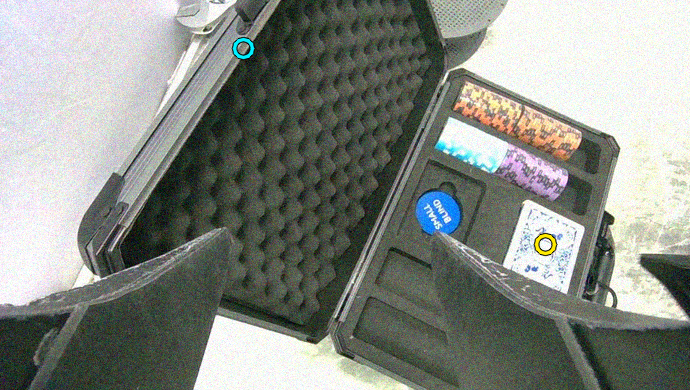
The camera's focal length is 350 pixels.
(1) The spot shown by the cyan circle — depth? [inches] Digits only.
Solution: 7.7
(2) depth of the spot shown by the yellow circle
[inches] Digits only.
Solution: 13.7
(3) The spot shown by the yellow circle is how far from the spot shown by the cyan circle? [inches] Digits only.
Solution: 12.8
